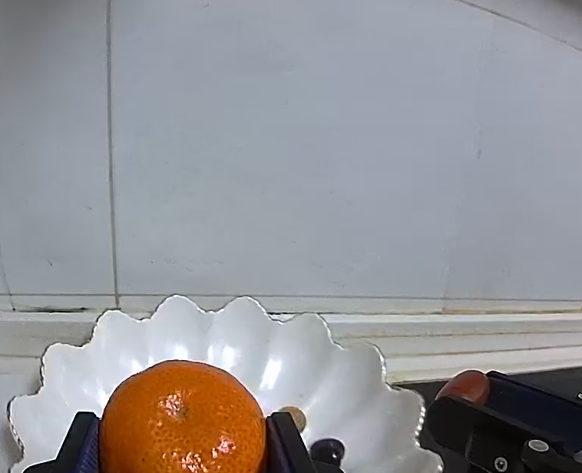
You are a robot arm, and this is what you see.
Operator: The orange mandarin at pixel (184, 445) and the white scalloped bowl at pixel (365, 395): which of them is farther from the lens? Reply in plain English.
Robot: Looking at the orange mandarin at pixel (184, 445) and the white scalloped bowl at pixel (365, 395), the one further back is the white scalloped bowl.
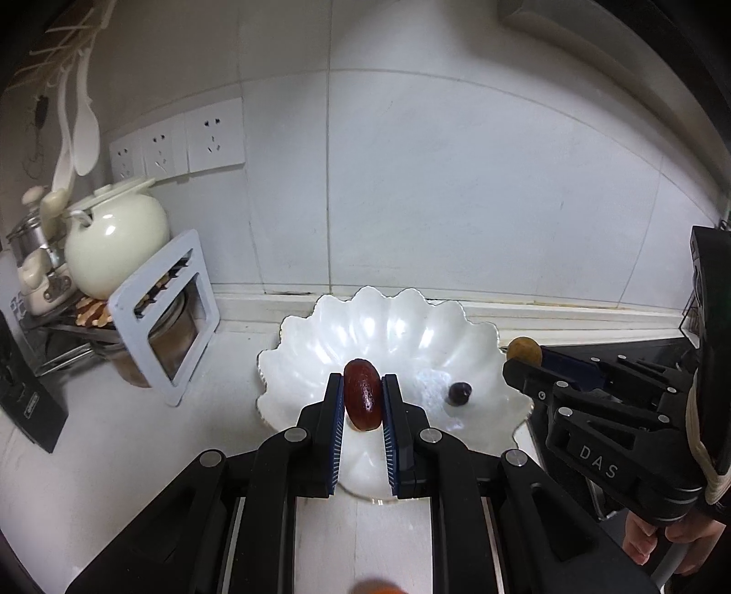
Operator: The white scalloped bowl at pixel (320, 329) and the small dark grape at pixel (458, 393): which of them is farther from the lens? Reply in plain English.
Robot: Looking at the white scalloped bowl at pixel (320, 329) and the small dark grape at pixel (458, 393), the one further back is the white scalloped bowl.
